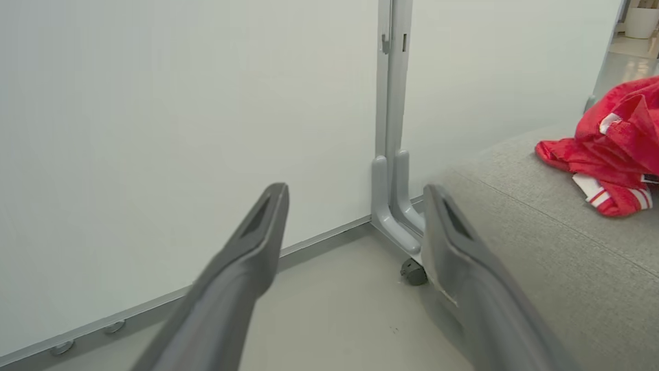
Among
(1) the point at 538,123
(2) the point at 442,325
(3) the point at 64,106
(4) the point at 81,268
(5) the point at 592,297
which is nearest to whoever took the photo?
(5) the point at 592,297

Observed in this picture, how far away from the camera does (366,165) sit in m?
0.744

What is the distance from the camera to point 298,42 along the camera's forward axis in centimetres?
55.1

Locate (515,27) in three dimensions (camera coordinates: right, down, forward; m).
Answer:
(0.459, -0.390, 0.788)

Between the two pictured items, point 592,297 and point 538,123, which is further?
point 538,123

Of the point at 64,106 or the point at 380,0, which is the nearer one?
the point at 64,106

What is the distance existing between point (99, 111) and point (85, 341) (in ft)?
1.473

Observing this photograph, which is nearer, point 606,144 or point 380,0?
point 606,144

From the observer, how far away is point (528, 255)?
1.321ft

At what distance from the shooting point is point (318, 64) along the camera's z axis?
0.586m

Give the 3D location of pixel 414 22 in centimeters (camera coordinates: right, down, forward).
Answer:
(16.8, -32.1, 64.5)

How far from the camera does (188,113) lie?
0.515 m

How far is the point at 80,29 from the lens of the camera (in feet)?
1.337

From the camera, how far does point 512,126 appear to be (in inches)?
37.84

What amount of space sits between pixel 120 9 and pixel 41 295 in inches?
17.24

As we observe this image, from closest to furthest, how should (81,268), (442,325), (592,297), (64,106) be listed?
(592,297) < (64,106) < (81,268) < (442,325)

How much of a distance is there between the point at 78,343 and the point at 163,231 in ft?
0.941

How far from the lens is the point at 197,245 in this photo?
622 millimetres

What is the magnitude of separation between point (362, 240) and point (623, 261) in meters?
0.568

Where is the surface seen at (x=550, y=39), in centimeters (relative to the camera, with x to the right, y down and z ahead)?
(60.7, -40.2, 87.5)

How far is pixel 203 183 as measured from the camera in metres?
0.574

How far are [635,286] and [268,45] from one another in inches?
22.03

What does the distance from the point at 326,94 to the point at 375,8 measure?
17.8cm
